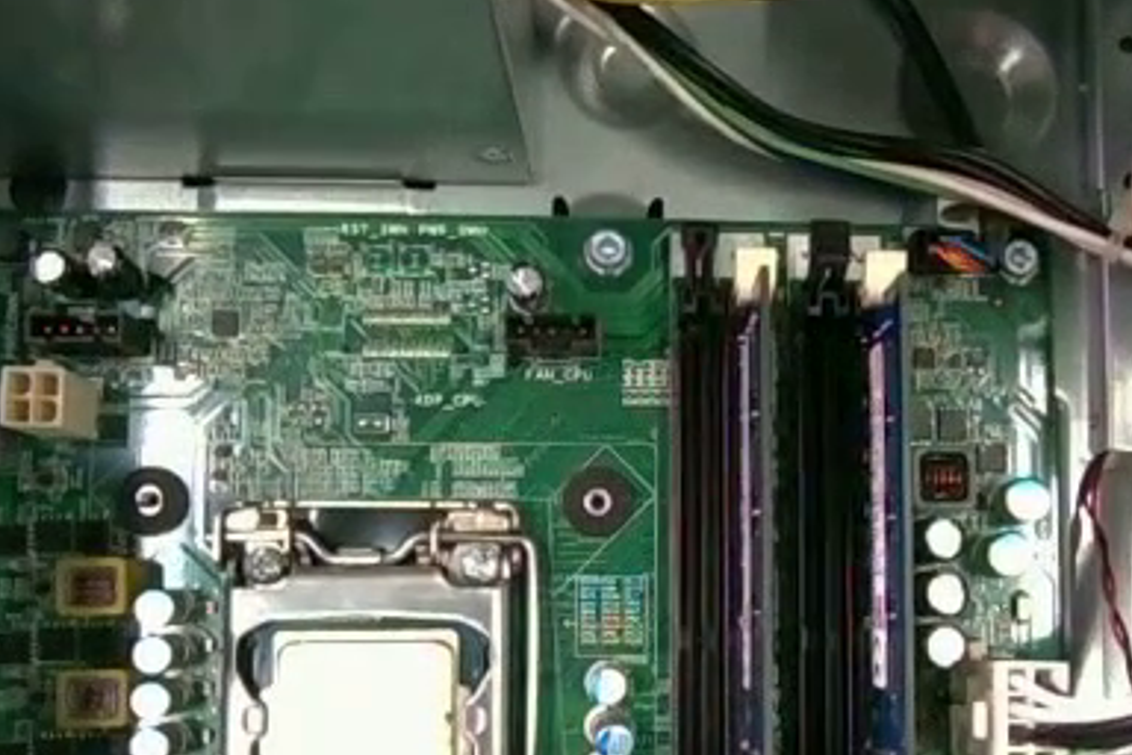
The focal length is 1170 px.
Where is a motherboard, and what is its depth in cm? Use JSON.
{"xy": [319, 679], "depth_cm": 19.0}
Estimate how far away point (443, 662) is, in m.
0.19
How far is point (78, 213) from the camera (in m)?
0.20
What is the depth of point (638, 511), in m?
0.20
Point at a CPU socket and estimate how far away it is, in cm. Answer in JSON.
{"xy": [384, 620], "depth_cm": 19.3}
